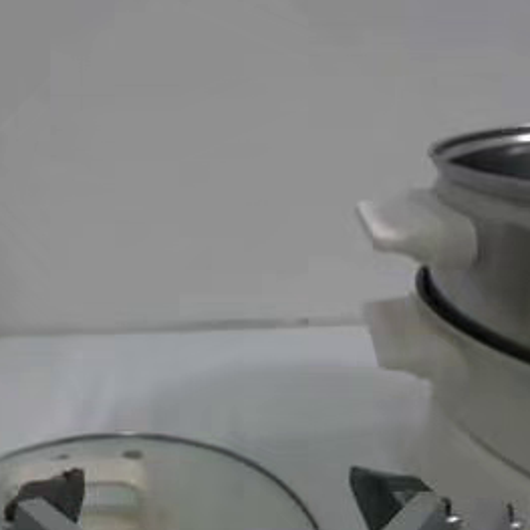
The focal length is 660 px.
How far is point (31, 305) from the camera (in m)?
0.73
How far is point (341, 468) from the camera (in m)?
0.47
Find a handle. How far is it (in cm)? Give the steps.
Pixel: (414, 226)
Endpoints: (365, 228), (474, 228)
Span in the image = 474 - 365 = 109 px
Actual span ≈ 4.8 cm
Depth = focal length × actual span / span in the image = 660 × 4.8 / 109 = 29.1 cm
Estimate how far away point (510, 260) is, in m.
0.27
